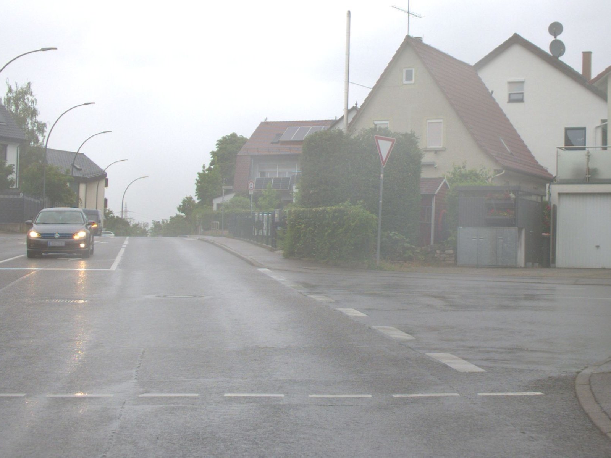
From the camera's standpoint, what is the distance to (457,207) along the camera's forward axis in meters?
41.5

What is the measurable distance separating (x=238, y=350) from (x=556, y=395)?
4.30 meters

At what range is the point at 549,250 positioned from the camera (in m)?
38.5

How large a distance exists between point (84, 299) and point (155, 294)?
162cm

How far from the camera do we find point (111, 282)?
25.2 metres

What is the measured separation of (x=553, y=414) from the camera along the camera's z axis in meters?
9.77

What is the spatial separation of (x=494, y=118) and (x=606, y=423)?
55958 mm

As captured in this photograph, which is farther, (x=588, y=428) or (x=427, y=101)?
(x=427, y=101)

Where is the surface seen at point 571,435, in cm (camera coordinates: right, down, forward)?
(183, 141, 901)

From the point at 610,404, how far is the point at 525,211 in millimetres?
26691

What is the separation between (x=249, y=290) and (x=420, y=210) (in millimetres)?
14144

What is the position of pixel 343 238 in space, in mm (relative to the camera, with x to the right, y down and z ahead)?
(953, 236, 32619)

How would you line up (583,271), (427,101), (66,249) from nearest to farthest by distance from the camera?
(583,271) < (66,249) < (427,101)

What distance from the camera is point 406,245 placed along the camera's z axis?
1474 inches

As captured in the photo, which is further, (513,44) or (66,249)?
(513,44)

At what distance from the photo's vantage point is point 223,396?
10.6m

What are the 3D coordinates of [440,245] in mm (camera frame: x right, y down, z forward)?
(3868, 471, 37584)

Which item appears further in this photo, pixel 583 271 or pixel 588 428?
pixel 583 271

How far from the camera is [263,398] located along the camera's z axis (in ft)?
34.8

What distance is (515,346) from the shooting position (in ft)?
48.4

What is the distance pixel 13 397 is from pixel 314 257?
77.3 ft

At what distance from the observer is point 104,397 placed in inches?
415

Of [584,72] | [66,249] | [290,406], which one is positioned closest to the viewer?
[290,406]
